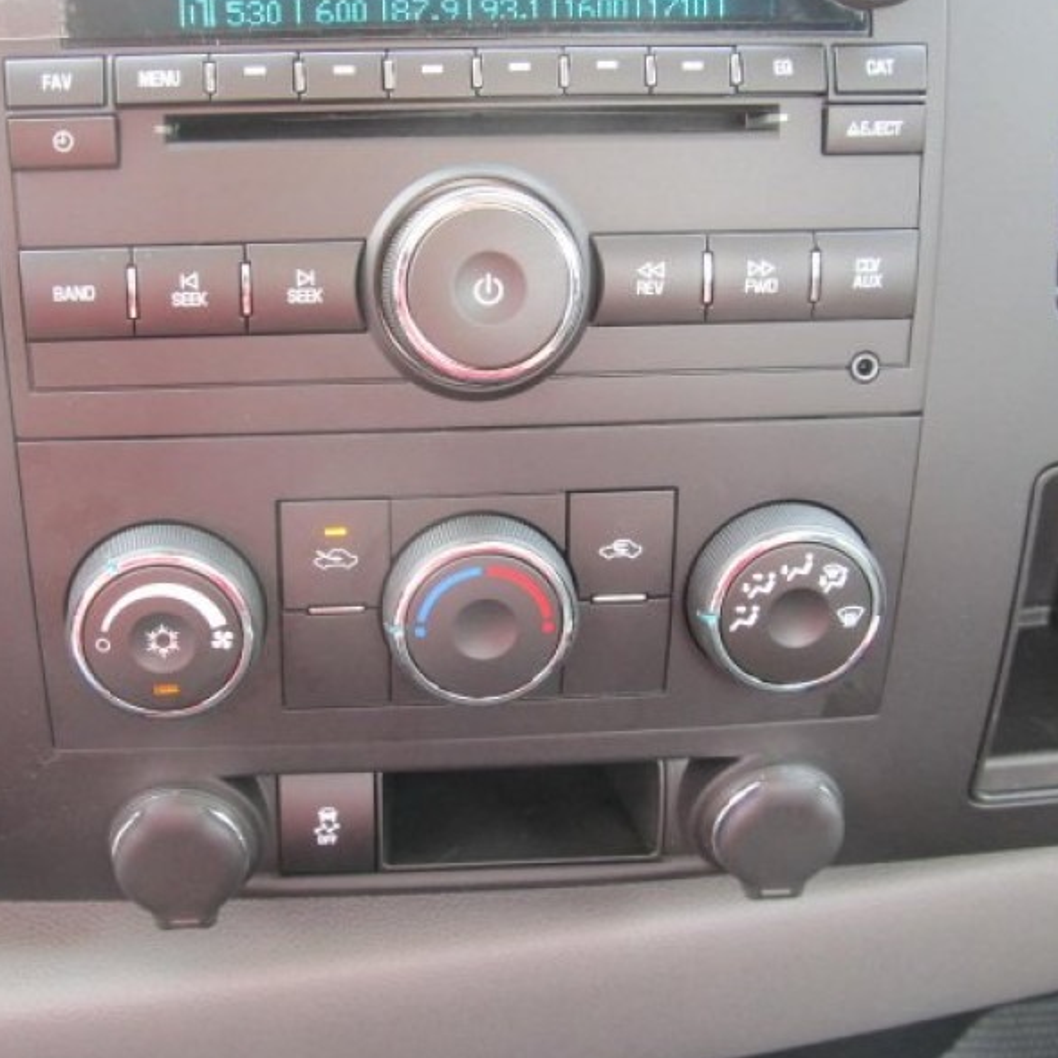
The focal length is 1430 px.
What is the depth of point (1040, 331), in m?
0.32
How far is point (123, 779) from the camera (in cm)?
32.0
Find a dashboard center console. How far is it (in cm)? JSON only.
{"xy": [463, 291], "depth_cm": 28.1}
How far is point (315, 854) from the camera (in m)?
0.33
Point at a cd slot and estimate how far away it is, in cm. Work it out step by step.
Pixel: (466, 125)
Edge pixels: (167, 130), (782, 120)
Size in pixels = sqrt((782 - 167)^2 + (130 - 120)^2) = 615 px
True size ≈ 12.5 cm
Depth = focal length * true size / size in pixels = 1430 * 12.5 / 615 = 29.1 cm
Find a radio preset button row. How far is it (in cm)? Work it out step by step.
Pixel: (470, 73)
Edge pixels: (4, 80), (921, 65)
Size in pixels = sqrt((921 - 4)^2 + (80 - 65)^2) = 917 px
True size ≈ 18.2 cm
Depth = focal length * true size / size in pixels = 1430 * 18.2 / 917 = 28.4 cm
